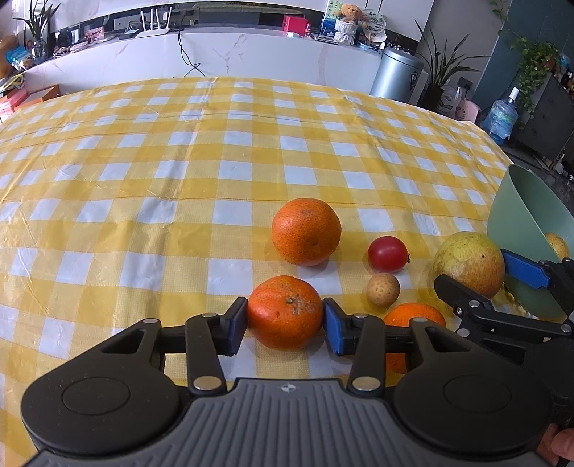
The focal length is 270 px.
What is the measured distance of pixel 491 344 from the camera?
0.10 m

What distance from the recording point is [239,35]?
1.20 metres

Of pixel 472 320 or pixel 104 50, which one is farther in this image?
pixel 104 50

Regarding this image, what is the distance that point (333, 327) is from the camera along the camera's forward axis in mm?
116

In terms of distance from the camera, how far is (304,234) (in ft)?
0.56

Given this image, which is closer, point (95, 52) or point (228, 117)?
point (228, 117)

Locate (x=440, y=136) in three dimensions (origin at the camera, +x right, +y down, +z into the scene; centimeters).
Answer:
(27.5, -17.4, 40.7)

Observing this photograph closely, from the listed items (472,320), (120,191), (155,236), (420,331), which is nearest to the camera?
(420,331)

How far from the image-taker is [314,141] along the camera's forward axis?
305 mm

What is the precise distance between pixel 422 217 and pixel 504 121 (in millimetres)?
2422

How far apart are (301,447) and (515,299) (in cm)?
28.7

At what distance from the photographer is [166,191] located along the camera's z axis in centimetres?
21.8

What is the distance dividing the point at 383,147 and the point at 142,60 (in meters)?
1.56

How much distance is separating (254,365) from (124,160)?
0.23 m

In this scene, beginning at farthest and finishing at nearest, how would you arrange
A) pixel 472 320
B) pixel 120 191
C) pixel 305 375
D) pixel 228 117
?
pixel 228 117, pixel 120 191, pixel 305 375, pixel 472 320

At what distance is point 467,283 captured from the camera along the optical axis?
0.16 meters

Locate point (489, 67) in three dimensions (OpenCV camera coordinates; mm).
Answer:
(1805, -1502, 1551)

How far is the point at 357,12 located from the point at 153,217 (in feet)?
6.05

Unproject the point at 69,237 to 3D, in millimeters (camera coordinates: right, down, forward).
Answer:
(-181, 2, 171)

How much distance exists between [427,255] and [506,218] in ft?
0.32

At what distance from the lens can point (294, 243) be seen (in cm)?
17.1

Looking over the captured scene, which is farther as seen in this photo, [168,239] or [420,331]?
[168,239]

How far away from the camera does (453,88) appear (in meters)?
1.60
